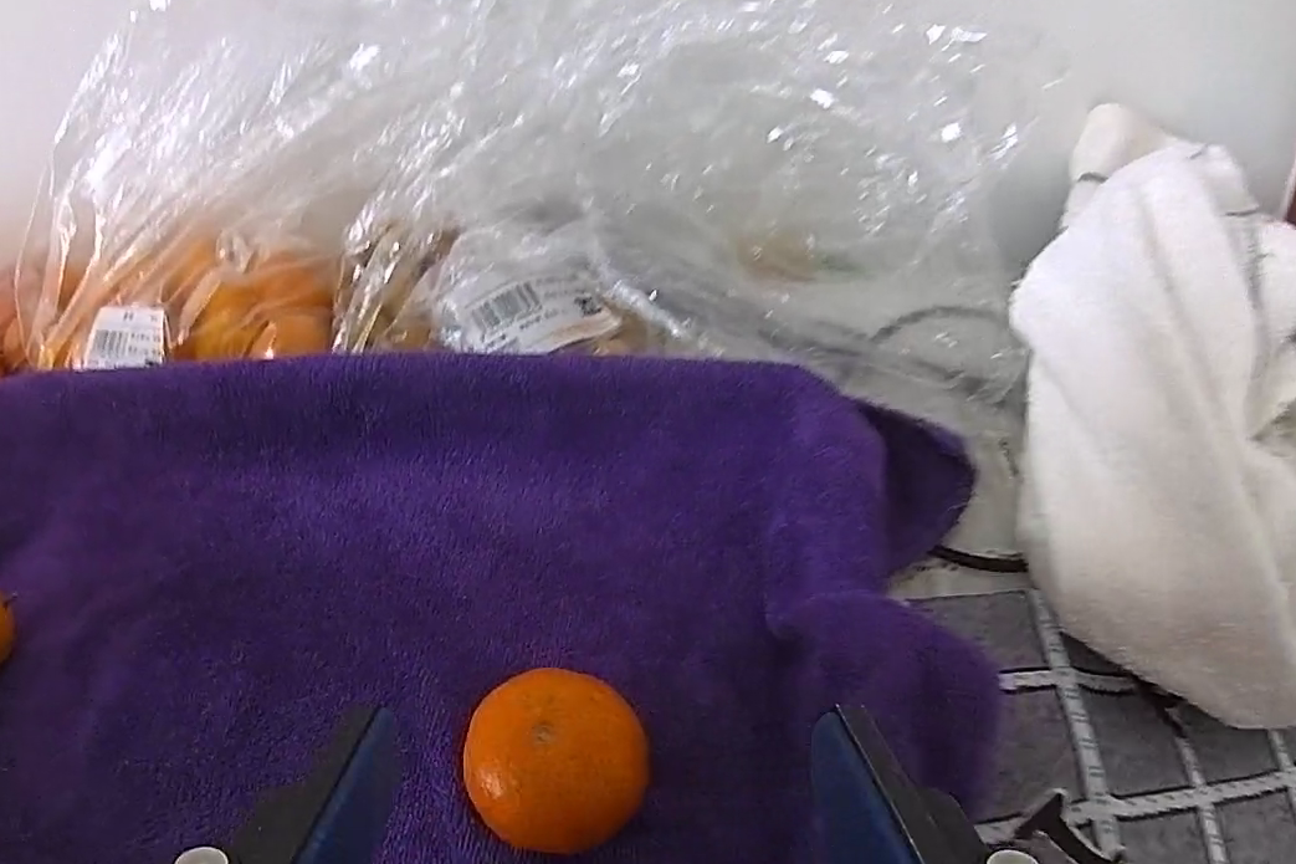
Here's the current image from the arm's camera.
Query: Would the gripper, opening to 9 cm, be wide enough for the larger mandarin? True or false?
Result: True.
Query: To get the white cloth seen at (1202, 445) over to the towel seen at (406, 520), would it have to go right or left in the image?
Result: left
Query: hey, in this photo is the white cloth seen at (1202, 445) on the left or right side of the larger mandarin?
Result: right
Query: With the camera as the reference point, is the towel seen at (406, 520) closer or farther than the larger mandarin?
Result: farther
